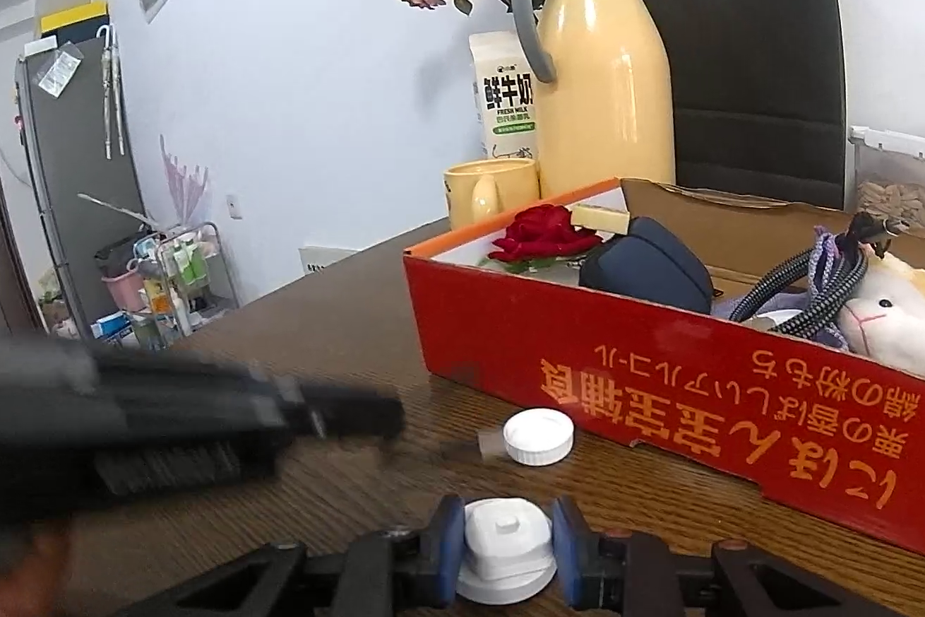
(1) When passing the white plush animal over to the white bottle cap near 541,435, does the object travel leftward in the photo?
Solution: yes
(2) An instruction says 'move ___ from the white bottle cap near 541,435 to reach the white plush animal' in the camera's view. Which word would make it wrong, right or left?
Solution: left
